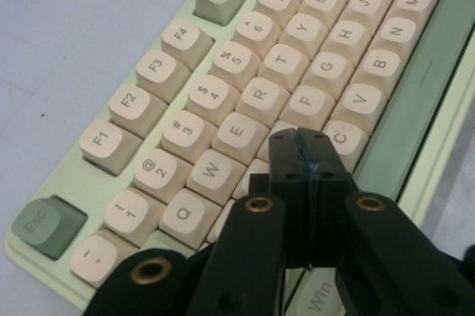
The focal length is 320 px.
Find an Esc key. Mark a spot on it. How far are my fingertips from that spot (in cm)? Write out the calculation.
Where the fingertips would meet: at (293, 162), depth ≈ 10.8 cm
Esc key: at (44, 224), depth ≈ 11.6 cm
Forward = object depth - fingertip depth = 11.6 - 10.8 = 0.8 cm
Right of the fingertips ≈ -9.0 cm
Down from the fingertips ≈ 2.2 cm
Distance = sqrt(forward^2 + right^2 + down^2) = sqrt(0.8^2 + (-9.0)^2 + 2.2^2) = 9.3 cm
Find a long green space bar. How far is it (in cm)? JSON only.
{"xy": [416, 88], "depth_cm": 12.5}
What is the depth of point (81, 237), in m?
0.121
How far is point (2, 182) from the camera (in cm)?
17.2
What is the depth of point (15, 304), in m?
0.146
